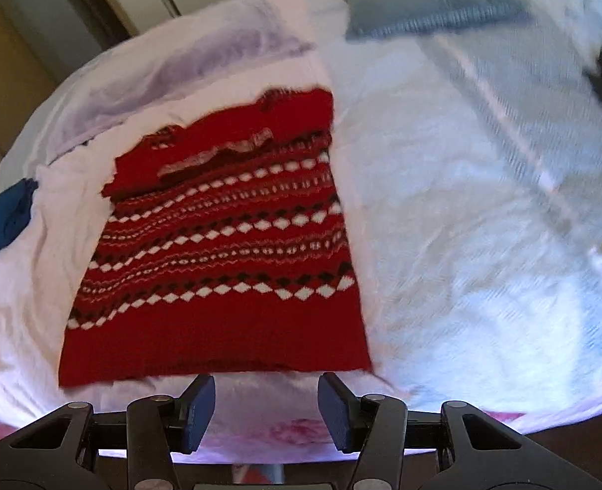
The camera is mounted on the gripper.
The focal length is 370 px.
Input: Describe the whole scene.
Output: A red knitted garment with rows of white and dark diamond patterns lies on a bed, its upper part folded over. The bedding is pale, with a pillow at the top left and a blue-grey fabric item at the top. Two black gripper fingers reach in from the bottom edge.
Input: For this image, determine the depth of the red sweater at (224, 256).
Output: 17.6 inches
Input: Depth-wise, point (221, 89) or point (525, 388): which comes first?
Output: point (525, 388)
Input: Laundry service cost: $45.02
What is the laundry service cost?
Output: $45.02
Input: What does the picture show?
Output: It shows a patterned red knit garment laid out on a pale bed in front of a black two-fingered gripper.
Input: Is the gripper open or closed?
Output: The gripper is open.
